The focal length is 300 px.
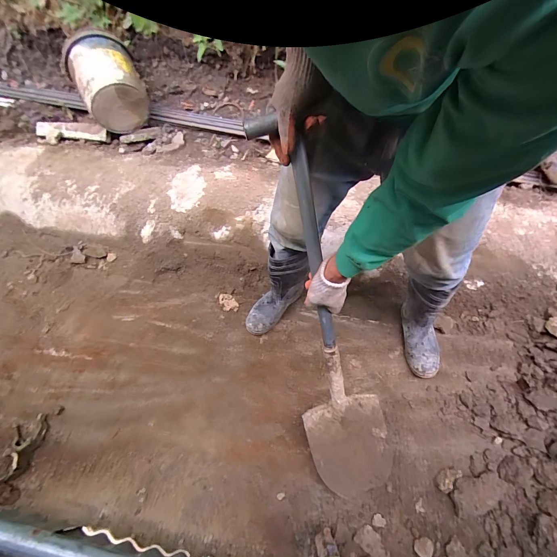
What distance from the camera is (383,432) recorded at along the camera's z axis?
85.9 cm

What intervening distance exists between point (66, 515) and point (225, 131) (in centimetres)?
163.1

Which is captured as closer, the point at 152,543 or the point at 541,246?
the point at 152,543

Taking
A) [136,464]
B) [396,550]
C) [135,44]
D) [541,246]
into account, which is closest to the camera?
[396,550]

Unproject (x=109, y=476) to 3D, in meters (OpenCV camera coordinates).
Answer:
(-0.521, 0.614, 0.926)

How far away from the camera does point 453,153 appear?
0.261m

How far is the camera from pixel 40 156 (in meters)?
1.470

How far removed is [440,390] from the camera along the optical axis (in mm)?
1017

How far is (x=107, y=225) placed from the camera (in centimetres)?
135.2

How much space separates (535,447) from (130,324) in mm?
1431

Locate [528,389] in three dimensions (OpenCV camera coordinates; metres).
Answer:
(0.817, 0.362, 0.978)

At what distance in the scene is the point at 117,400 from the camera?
1037mm

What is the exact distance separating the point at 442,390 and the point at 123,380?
111.7 cm

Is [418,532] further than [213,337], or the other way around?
[213,337]

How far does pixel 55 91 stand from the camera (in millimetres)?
1690

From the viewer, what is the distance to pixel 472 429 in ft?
3.112

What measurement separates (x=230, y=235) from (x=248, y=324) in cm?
39.2

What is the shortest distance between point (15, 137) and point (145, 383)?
1540 mm

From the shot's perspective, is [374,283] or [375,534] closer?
[375,534]

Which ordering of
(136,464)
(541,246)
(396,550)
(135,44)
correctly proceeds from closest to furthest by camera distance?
(396,550) → (136,464) → (541,246) → (135,44)

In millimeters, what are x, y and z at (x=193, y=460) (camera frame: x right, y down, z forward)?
(-263, 568, 932)

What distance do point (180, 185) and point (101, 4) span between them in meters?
1.065

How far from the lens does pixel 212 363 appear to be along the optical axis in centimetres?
109.4
